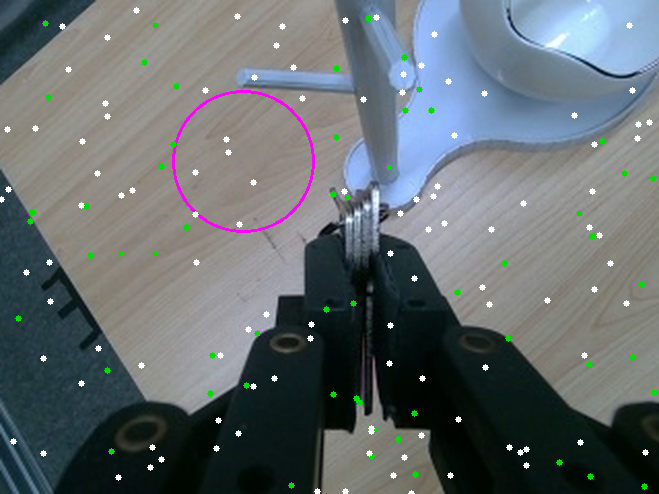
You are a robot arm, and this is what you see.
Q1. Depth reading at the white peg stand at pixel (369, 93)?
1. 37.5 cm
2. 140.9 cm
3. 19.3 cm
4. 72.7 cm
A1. 3

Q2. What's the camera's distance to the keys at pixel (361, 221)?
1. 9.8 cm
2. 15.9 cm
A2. 1

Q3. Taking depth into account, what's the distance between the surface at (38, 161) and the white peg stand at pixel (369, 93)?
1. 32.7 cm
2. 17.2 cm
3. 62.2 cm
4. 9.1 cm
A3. 1

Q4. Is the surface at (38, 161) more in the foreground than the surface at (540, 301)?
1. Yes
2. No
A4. 2

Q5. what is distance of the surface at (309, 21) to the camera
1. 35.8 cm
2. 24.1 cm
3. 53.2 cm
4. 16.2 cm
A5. 1

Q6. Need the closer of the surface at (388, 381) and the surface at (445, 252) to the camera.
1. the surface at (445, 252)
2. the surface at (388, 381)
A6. 2

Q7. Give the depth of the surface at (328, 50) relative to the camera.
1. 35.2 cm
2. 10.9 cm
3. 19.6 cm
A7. 1

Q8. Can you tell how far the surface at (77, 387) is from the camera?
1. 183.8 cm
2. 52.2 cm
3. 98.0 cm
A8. 3

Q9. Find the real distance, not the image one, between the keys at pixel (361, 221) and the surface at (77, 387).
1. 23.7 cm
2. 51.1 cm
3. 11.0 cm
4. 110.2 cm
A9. 4

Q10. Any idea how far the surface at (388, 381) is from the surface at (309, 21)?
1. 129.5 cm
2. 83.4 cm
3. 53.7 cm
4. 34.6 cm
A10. 4

